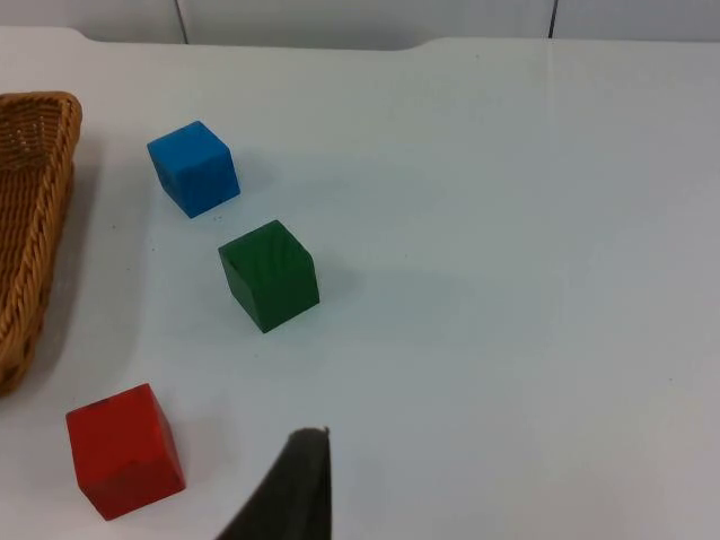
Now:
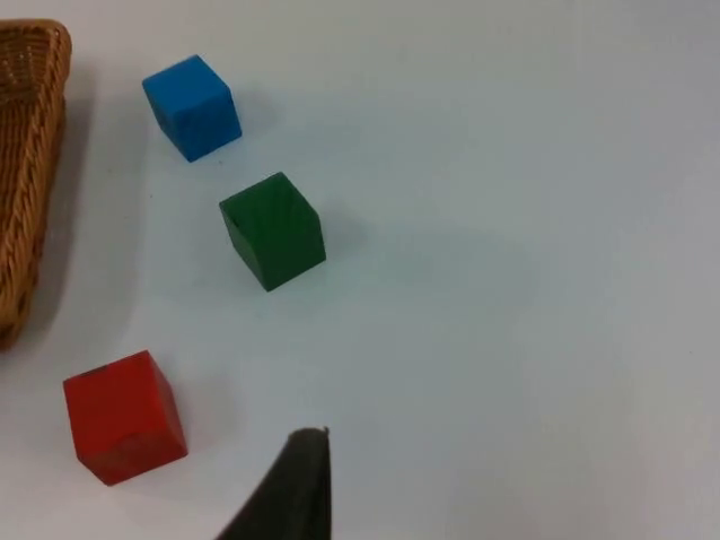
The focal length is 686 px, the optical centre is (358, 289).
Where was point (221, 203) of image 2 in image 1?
[220, 249]
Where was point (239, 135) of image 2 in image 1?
[238, 193]
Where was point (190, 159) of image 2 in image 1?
[191, 216]
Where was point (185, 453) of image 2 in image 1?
[183, 487]
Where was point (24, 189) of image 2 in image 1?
[34, 238]
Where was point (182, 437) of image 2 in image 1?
[180, 470]
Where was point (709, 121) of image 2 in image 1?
[676, 173]
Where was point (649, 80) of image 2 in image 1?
[618, 139]
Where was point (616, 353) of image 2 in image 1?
[600, 382]
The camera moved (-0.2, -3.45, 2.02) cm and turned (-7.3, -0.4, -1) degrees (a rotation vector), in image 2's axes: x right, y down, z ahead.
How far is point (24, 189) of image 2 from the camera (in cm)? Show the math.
Same point in image 1: (34, 238)
Lens distortion: small
Without the rotation = (34, 238) rotated by (7.3, 0.4, 1) degrees = (36, 143)
Disparity in y = 143 - 189 = -46 px
Pixels from centre = 143 - 289 = -146 px
Depth = (focal length * move down - pixels from centre * move ahead) / disparity = (686 * (-3.45) - (-146) * 2.02) / (-46) = (-2366.7 - (-294.92)) / (-46) = -2071.78 / (-46) = 45.0 cm
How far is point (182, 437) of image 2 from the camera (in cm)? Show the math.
Same point in image 1: (180, 470)
Lens distortion: small
Without the rotation = (180, 470) rotated by (7.3, 0.4, 1) degrees = (187, 376)
Disparity in y = 376 - 437 = -61 px
Pixels from centre = 376 - 289 = 87 px
Depth = (focal length * move down - pixels from centre * move ahead) / disparity = (686 * (-3.45) - 87 * 2.02) / (-61) = (-2366.7 - 175.74) / (-61) = -2542.44 / (-61) = 41.7 cm
